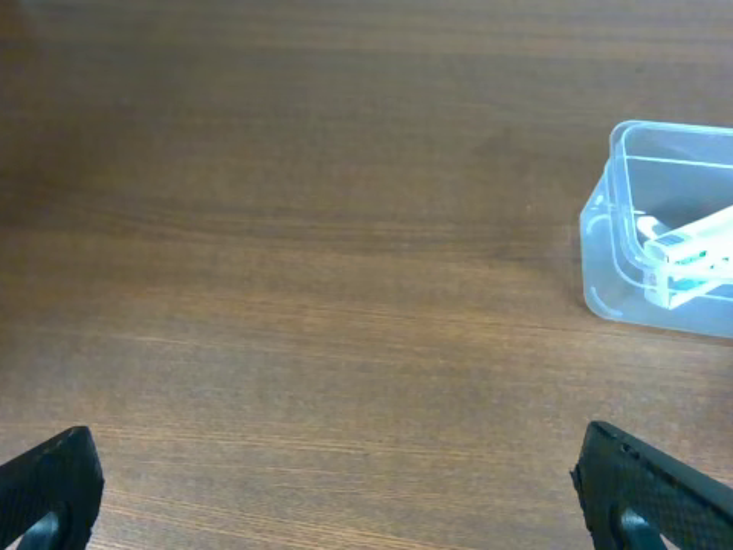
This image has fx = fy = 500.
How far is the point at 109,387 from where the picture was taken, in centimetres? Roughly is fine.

38 cm, roughly.

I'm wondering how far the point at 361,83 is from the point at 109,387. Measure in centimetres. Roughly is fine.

About 39 cm, straight-line.

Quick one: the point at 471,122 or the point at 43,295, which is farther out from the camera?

The point at 471,122 lies farther out.

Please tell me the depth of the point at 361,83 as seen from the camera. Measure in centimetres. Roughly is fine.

It's roughly 54 cm from the lens.

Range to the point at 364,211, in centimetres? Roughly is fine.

Looks like 46 cm.

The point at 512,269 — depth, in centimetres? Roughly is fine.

Approximately 43 cm.

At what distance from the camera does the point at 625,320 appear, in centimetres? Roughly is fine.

It's 41 cm away.

